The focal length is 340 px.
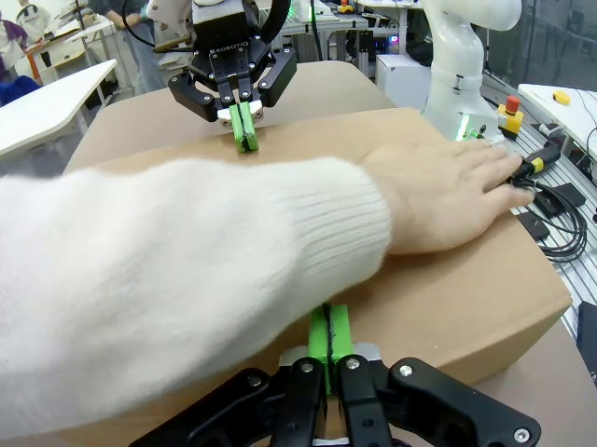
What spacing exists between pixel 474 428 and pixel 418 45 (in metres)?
2.174

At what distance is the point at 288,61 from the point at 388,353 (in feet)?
0.845

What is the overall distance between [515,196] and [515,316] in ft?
0.299

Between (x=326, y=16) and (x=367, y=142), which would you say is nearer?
(x=367, y=142)

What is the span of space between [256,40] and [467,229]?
26.5cm

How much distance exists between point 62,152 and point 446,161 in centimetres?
320.7

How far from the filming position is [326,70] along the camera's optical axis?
2.245 feet

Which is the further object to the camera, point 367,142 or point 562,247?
point 562,247

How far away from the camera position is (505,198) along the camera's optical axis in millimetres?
195

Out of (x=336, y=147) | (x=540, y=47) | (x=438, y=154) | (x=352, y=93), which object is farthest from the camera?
(x=540, y=47)

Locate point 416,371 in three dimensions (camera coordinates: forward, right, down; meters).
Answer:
(0.096, 0.038, 0.046)

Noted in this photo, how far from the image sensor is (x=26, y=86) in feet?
6.818

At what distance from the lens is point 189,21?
1.006 ft

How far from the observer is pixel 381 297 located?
17.4 cm

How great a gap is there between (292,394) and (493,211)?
17.0cm

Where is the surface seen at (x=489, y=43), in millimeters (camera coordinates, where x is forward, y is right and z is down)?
(2812, 2063, -1962)

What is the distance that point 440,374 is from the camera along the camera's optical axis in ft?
0.302

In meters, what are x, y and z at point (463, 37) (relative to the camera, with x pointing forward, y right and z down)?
(0.531, 0.326, -0.370)

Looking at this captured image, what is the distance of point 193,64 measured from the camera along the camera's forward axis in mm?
294

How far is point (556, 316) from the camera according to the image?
0.158 metres

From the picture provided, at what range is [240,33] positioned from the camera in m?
0.289

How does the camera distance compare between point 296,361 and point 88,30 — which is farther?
point 88,30

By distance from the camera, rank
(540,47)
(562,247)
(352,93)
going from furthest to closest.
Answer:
(540,47), (352,93), (562,247)
